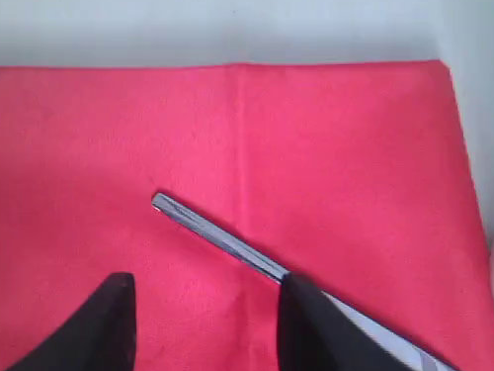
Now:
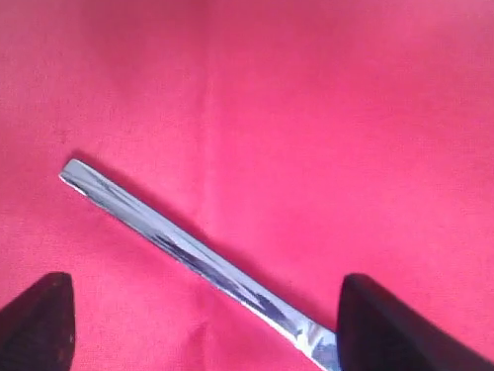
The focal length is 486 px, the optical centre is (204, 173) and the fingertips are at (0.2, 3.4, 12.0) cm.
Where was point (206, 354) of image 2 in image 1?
[247, 309]
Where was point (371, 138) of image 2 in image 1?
[348, 170]
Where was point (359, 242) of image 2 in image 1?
[343, 237]
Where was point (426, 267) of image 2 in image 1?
[386, 250]
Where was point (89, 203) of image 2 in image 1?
[170, 220]
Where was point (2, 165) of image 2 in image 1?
[115, 200]
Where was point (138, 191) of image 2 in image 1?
[200, 211]
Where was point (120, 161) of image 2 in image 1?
[187, 193]
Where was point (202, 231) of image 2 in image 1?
[241, 233]
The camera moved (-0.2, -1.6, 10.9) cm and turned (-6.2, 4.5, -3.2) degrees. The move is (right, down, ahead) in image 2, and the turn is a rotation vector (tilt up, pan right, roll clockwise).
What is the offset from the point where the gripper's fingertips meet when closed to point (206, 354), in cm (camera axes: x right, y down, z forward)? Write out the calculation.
Same point in image 1: (247, 309)
Lens distortion: small
Corrected for the turn = (247, 309) rotated by (6.2, -4.5, 3.2) degrees = (202, 254)
Parallax in y = 254 - 354 = -100 px
Pixels from centre = 254 - 173 = 81 px
Depth = (focal length * move down - pixels from centre * move ahead) / parallax = (486 * (-1.6) - 81 * 10.9) / (-100) = (-777.6 - 882.9) / (-100) = -1660.5 / (-100) = 16.6 cm
Right of the camera = (x - centre x) * depth / focal length = (206 - 204) * 16.6 / 486 = 0.1 cm
Down from the camera = (y - centre y) * depth / focal length = (354 - 173) * 16.6 / 486 = 6.2 cm
From the fingertips = (right, down, depth) - fingertips = (0.1, 6.2, 16.6) - (0.2, 3.4, 12.0) = (-0.1, 2.8, 4.6) cm
Between the fingers? no
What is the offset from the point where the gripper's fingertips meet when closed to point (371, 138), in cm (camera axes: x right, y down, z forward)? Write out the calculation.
Same point in image 1: (348, 170)
Lens distortion: small
Corrected for the turn = (348, 170) rotated by (6.2, -4.5, 3.2) degrees = (309, 125)
Parallax in x = 309 - 371 = -62 px
Pixels from centre = 309 - 204 = 105 px
Depth = (focal length * move right - pixels from centre * move ahead) / parallax = (486 * (-0.2) - 105 * 10.9) / (-62) = (-97.2 - 1144.5) / (-62) = -1241.7 / (-62) = 20.0 cm
Right of the camera = (x - centre x) * depth / focal length = (371 - 204) * 20.0 / 486 = 6.9 cm
Down from the camera = (y - centre y) * depth / focal length = (138 - 173) * 20.0 / 486 = -1.4 cm
From the fingertips = (right, down, depth) - fingertips = (6.9, -1.4, 20.0) - (0.2, 3.4, 12.0) = (6.7, -4.8, 8.0) cm
Between the fingers? no
